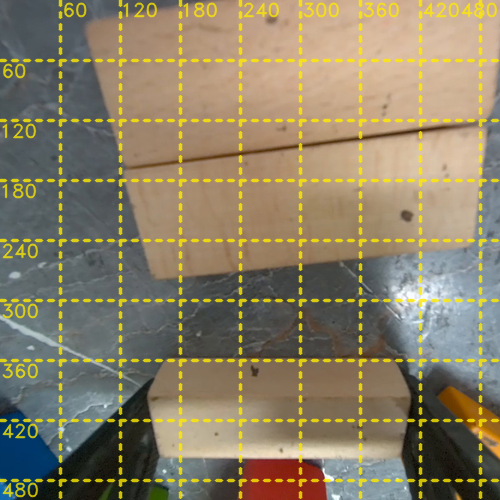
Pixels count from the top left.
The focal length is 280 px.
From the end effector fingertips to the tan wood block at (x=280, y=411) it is 1.4 cm.
